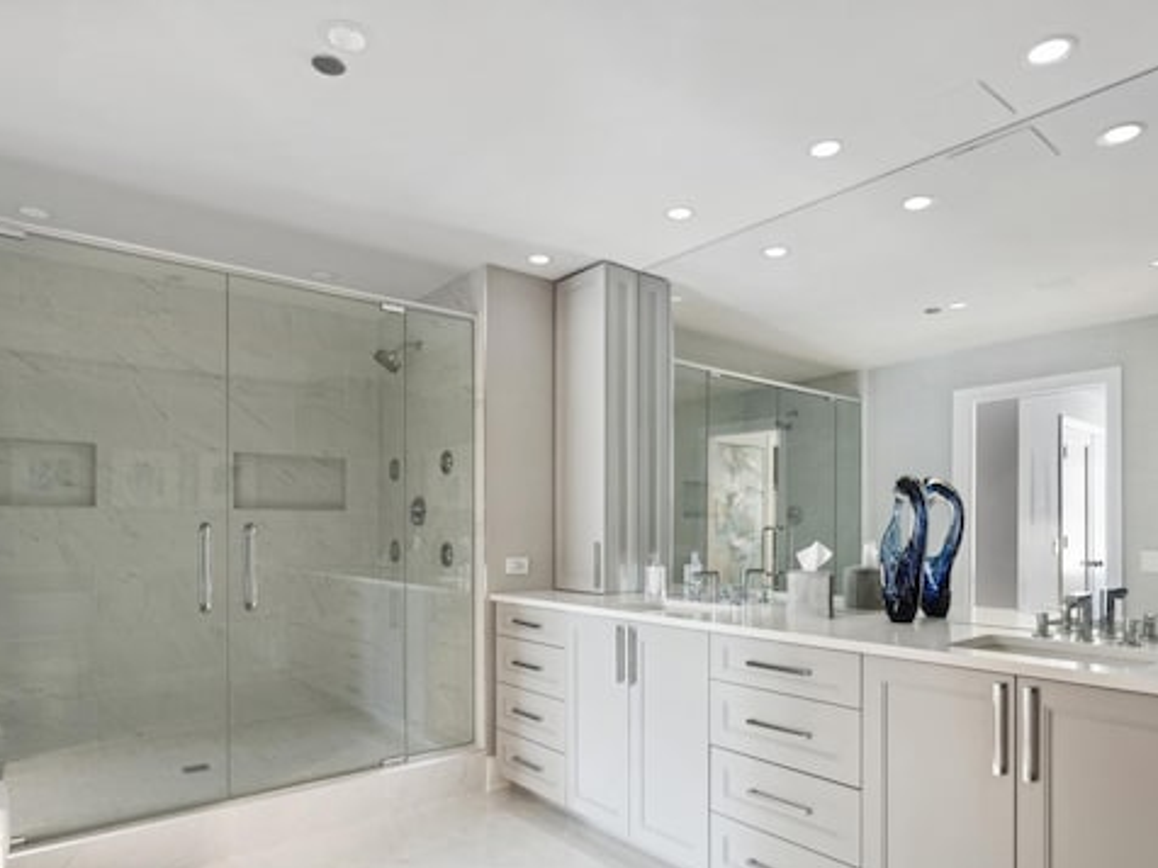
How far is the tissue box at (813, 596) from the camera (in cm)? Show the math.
Opposite edges: (818, 570), (818, 617)
Physical size: about 17.1 cm
Size in the image = 617 - 570 = 47 px
Focal length: about 730 px
Depth = focal length * physical size / size in the image = 730 * 17.1 / 47 = 265.6 cm
